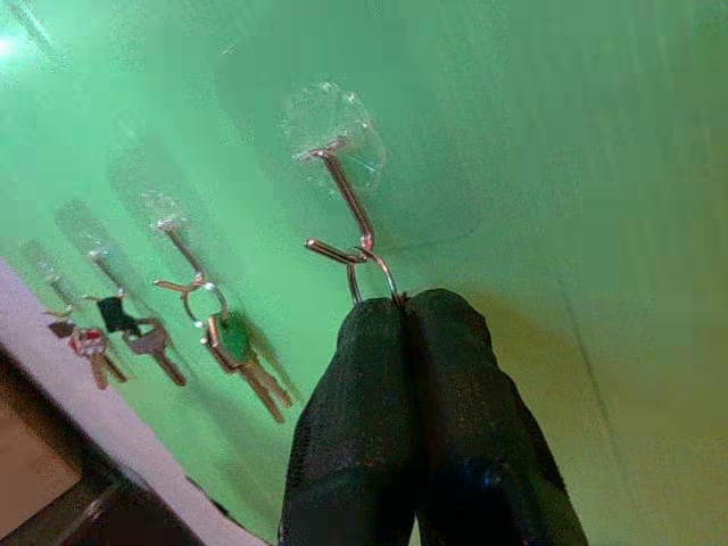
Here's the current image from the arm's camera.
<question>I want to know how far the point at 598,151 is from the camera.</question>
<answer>7.0 centimetres</answer>
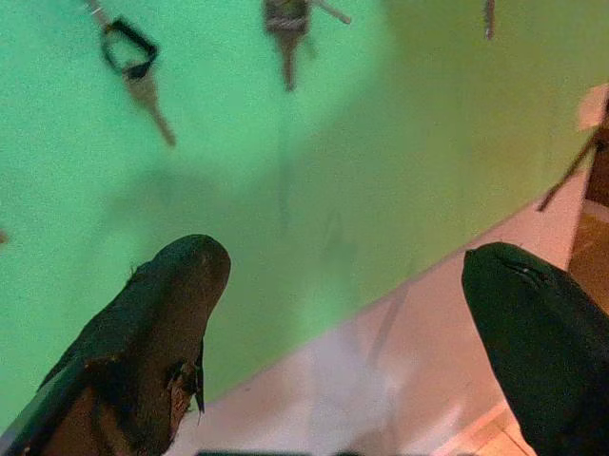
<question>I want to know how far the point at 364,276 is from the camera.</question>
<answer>35.3 centimetres</answer>
